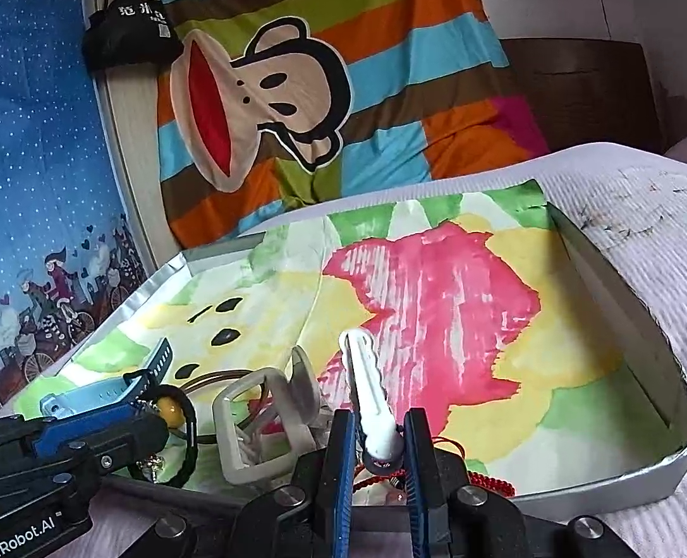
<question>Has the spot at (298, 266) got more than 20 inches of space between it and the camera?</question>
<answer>no</answer>
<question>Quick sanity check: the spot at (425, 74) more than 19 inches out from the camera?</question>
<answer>yes</answer>
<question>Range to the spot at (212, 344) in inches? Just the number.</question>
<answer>10.1</answer>
